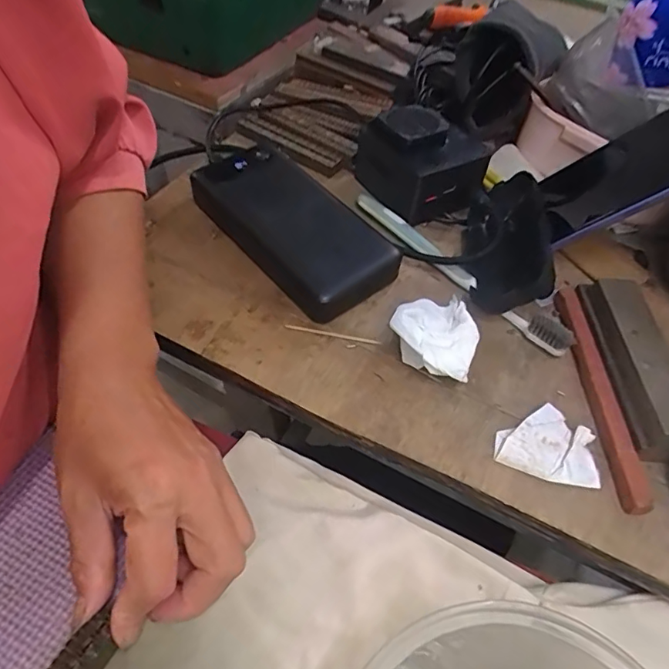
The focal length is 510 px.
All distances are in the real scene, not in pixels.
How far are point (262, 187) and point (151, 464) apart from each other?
0.22 m

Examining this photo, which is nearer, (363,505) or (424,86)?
(363,505)

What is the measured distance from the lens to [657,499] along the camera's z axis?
0.874 feet

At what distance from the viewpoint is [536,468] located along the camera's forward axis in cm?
26.9

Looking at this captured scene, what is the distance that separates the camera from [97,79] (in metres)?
0.24

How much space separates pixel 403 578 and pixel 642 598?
12.5 centimetres

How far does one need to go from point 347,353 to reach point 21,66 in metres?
0.21

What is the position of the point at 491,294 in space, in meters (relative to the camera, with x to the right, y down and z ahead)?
(0.100, -0.026, 0.327)

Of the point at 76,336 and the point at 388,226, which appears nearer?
the point at 76,336

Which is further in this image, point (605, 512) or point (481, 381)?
point (481, 381)

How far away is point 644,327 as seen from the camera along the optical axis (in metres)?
0.30

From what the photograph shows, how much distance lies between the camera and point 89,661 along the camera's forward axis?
218 mm

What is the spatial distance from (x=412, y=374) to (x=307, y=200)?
0.15 m

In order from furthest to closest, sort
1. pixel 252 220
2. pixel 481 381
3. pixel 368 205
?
pixel 368 205 → pixel 252 220 → pixel 481 381

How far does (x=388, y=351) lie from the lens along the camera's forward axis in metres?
0.31

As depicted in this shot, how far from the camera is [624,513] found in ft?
0.86

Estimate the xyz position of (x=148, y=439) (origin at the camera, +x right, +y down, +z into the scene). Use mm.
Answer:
(-82, 47, 227)

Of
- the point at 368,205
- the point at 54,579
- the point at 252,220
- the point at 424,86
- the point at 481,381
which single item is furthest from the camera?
the point at 424,86

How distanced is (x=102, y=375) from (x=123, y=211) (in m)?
0.11

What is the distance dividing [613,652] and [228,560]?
0.505ft

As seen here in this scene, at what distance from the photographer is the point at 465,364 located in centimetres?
29.2

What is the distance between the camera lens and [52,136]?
23.9 cm

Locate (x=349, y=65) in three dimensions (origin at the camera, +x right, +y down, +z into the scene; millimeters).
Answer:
(15, -260, 496)
